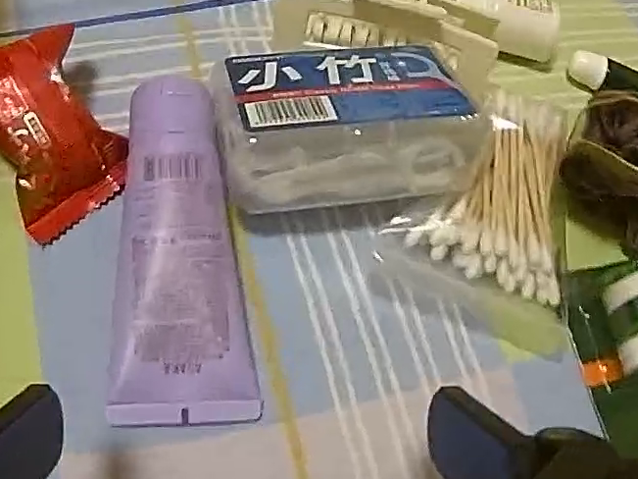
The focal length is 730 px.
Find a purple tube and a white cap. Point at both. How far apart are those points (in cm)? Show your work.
Purple tube: at (177, 322), depth ≈ 21.5 cm
White cap: at (586, 70), depth ≈ 28.8 cm
Offset in the image plane ≈ 19.2 cm
Depth offset = 28.8 − 21.5 = 7.3 cm
Straight-line distance = √(offset in the image plane² + depth offset²) = √(19.2² + 7.3²) = 20.5 cm
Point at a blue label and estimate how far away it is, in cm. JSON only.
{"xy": [385, 82], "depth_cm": 23.5}
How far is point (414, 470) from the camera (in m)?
0.209
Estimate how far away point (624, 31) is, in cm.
32.2
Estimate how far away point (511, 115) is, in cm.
25.4
